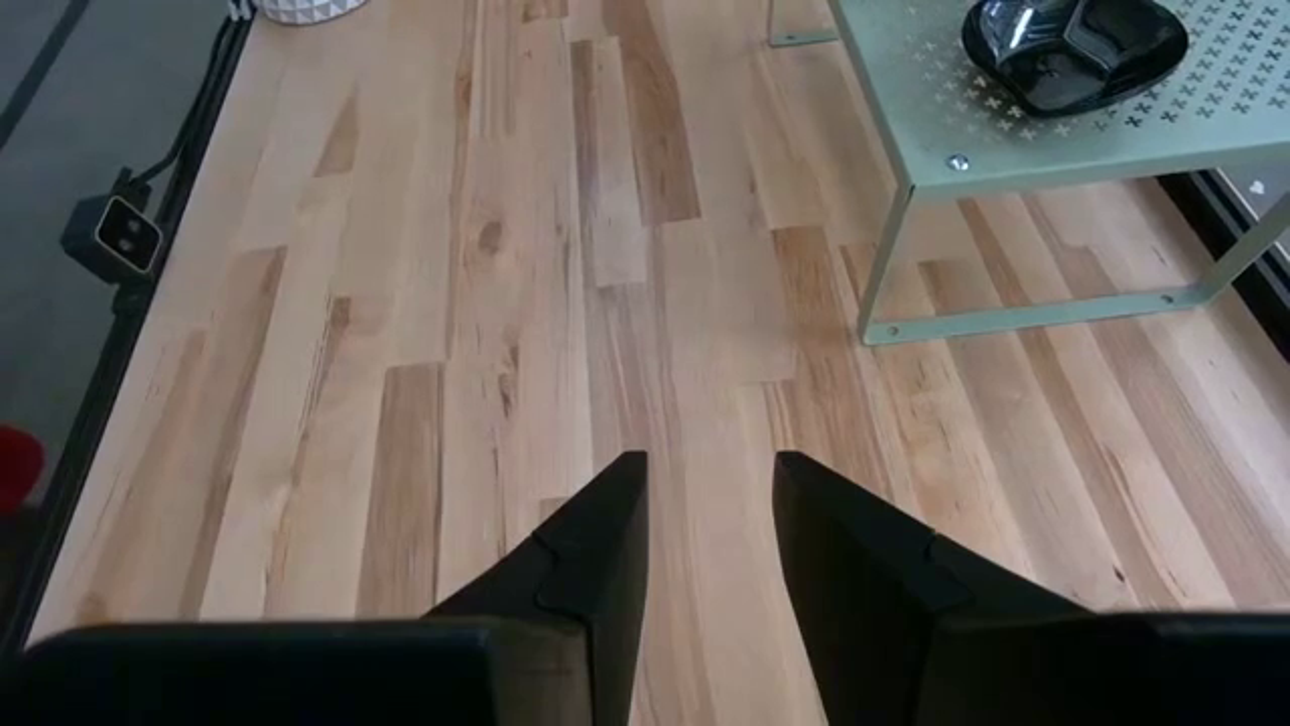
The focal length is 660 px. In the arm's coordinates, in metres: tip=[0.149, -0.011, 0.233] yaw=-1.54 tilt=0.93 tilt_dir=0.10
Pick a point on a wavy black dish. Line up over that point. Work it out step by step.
Wavy black dish: at (1077, 53)
Where the gripper would land: (730, 671)
Gap right in the image ≈ 0.167 m
Gap up in the image ≈ 0.227 m
Image right, in the arm's axes = (cos(yaw), sin(yaw)) = (cos(-1.54), sin(-1.54)) = (0.031, -1.000)
Image up, in the arm's axes = (-sin(yaw), cos(yaw)) = (1.000, 0.031)
Move = gap right × image right + gap up × image up = 0.167 × (0.031, -1.000) + 0.227 × (1.000, 0.031) = (0.232, -0.160) m
New position = tip + move = (0.149, -0.011) + (0.232, -0.160) = (0.381, -0.171) m
Distance to move = √(0.232² + (-0.160)²) = 0.282 m
Lined up before moving (within 0.02 m)? 0.282 ≥ 0.02, so no
